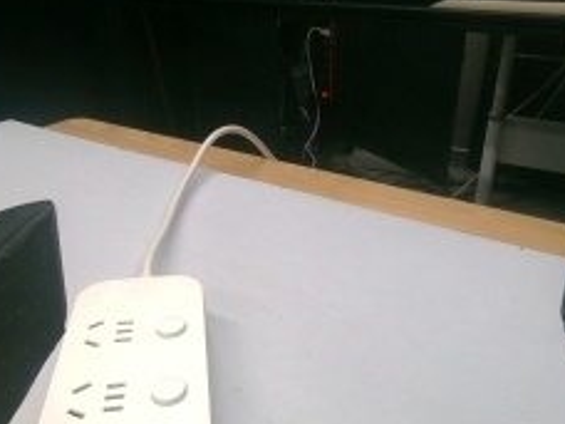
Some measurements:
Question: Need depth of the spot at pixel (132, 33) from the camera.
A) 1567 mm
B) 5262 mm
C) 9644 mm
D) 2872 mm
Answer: A) 1567 mm

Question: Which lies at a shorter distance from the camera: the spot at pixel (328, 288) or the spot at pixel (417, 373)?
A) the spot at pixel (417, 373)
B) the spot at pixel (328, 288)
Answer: A) the spot at pixel (417, 373)

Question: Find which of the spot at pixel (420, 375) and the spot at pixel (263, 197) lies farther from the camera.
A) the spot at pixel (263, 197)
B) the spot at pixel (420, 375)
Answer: A) the spot at pixel (263, 197)

